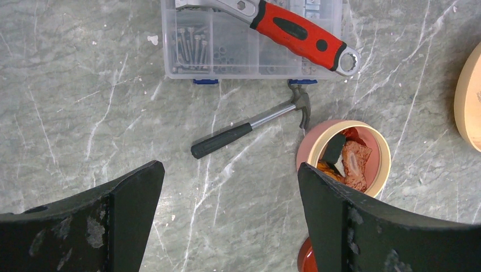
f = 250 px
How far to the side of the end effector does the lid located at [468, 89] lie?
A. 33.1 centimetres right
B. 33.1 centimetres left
A
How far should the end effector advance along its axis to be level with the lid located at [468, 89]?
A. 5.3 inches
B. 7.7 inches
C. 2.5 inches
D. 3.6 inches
B
